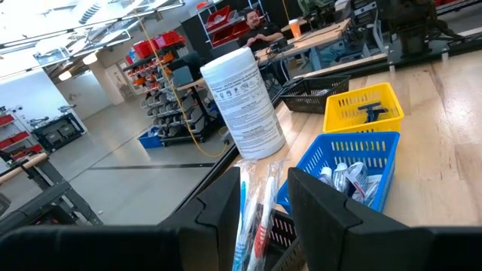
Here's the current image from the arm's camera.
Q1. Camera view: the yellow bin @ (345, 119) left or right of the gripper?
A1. right

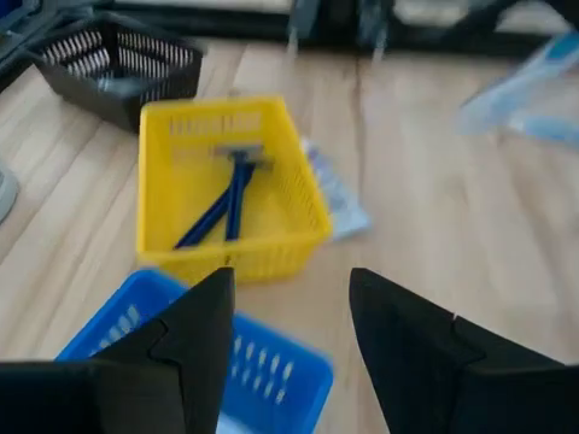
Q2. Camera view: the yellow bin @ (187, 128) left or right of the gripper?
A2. left

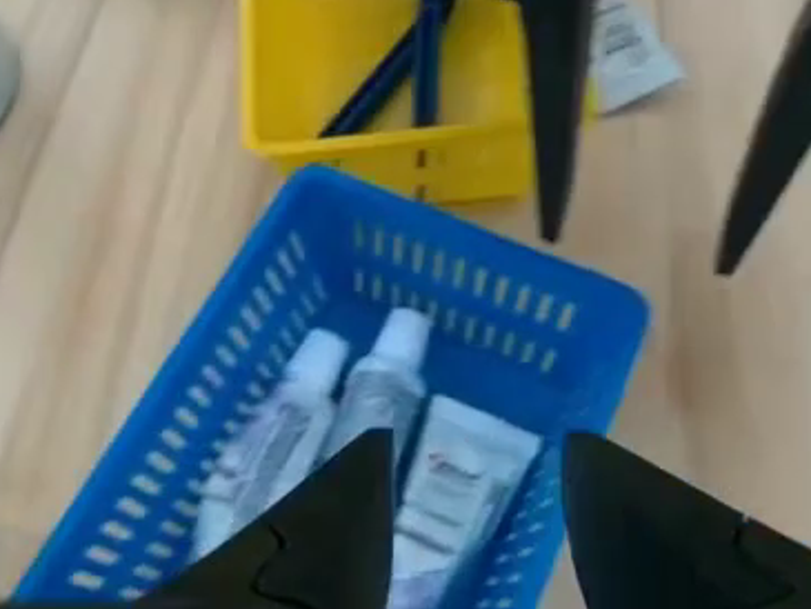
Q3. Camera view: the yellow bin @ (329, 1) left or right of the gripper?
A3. left

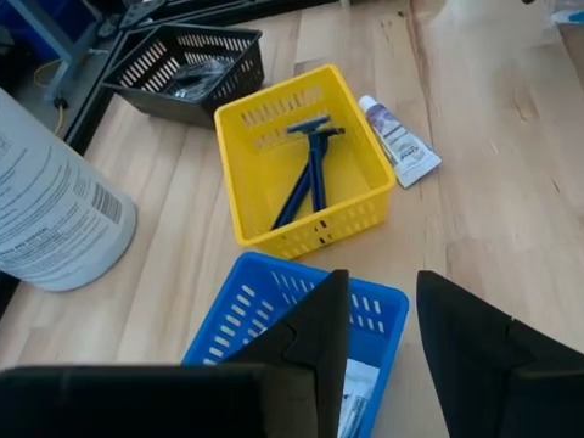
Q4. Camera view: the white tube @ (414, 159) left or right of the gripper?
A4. right

